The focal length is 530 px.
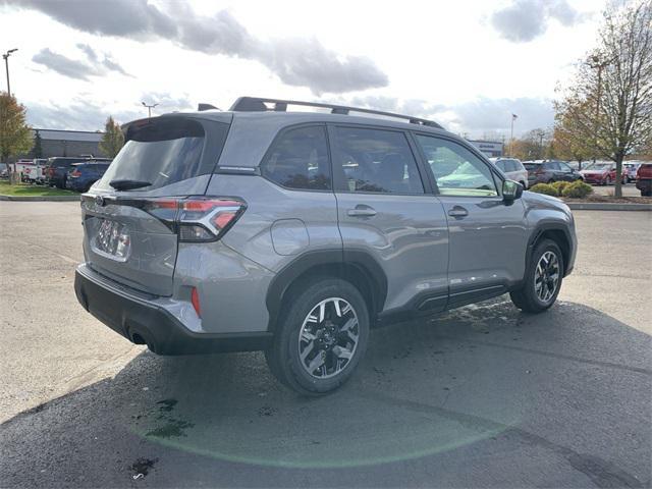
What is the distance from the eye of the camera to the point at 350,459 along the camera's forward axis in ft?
9.44

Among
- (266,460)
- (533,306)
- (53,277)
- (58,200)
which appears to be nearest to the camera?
(266,460)

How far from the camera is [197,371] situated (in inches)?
161

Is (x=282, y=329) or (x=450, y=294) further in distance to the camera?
(x=450, y=294)

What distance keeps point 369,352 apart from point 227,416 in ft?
4.94

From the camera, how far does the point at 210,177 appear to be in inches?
123

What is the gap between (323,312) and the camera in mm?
3557

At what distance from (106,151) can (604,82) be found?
149 ft

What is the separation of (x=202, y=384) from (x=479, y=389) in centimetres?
200

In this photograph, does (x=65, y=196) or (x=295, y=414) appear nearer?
(x=295, y=414)

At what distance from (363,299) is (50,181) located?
28464mm

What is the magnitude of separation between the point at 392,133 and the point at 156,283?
215cm

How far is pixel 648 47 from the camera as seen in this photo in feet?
58.4

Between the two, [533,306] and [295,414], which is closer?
[295,414]

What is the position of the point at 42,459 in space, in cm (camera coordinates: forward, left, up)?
(287, 155, -117)

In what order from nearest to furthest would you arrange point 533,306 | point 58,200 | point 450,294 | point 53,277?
point 450,294 < point 533,306 < point 53,277 < point 58,200

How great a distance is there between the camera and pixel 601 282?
695 cm

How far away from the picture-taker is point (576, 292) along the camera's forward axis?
6.51m

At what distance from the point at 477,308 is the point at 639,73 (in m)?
16.6

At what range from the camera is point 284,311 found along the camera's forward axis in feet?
11.2

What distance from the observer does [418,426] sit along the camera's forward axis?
3.23 m

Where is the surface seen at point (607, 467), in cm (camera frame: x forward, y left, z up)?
(280, -150, -118)

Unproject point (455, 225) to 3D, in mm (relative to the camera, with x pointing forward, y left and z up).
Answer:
(4293, -1058, 154)
